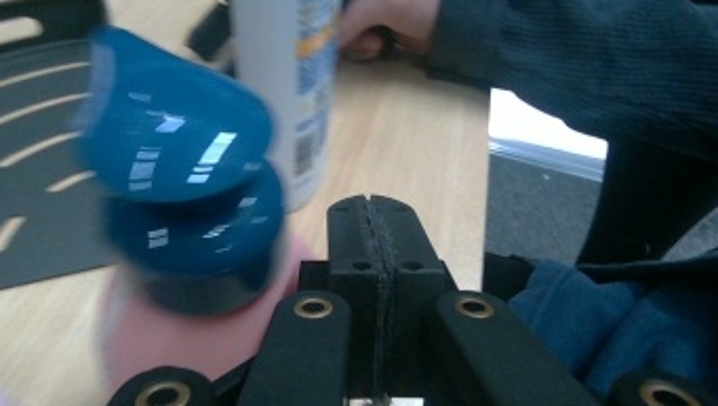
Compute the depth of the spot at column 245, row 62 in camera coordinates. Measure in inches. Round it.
About 7 in
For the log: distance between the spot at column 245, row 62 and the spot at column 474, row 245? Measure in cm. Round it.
About 15 cm
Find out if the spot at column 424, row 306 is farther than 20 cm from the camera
Nope
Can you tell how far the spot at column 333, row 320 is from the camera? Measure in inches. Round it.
About 3 in
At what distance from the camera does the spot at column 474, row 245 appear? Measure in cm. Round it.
About 26 cm
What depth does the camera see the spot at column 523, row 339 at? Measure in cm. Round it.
About 7 cm
